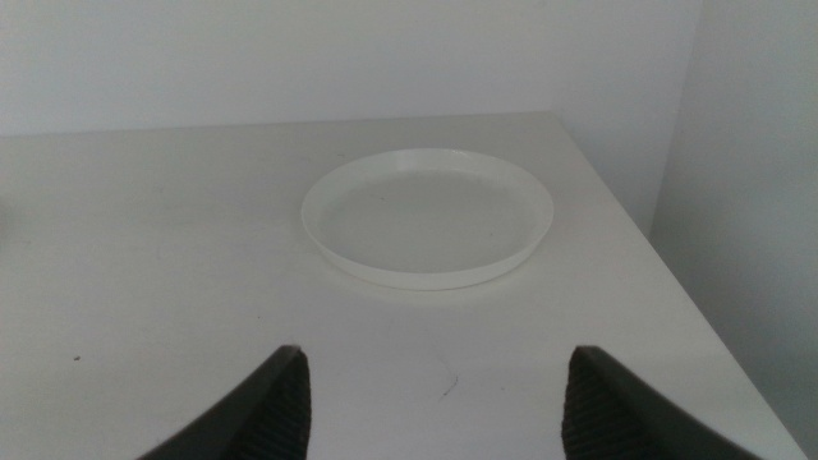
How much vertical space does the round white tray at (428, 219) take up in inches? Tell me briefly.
The round white tray at (428, 219) stands 0.7 inches high.
